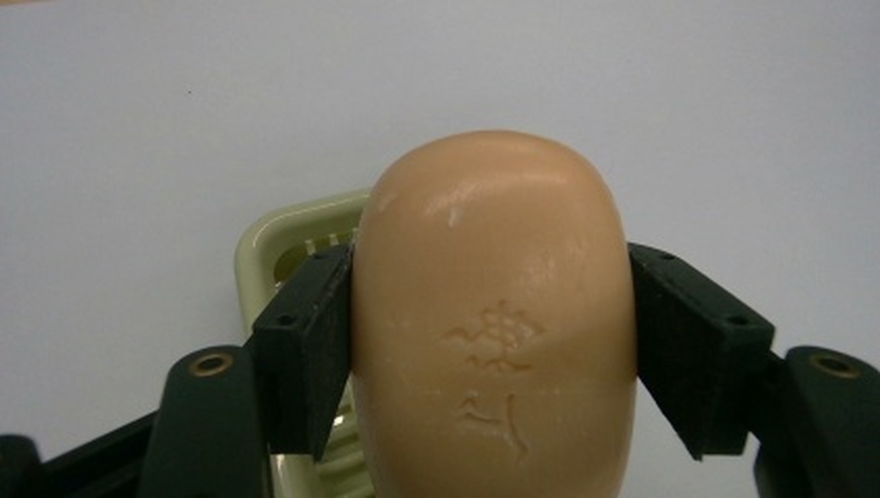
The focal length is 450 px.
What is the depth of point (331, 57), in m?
0.246
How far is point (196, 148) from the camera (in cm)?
20.7
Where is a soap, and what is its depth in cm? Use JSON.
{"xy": [492, 308], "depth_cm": 7.5}
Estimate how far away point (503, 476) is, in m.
0.074
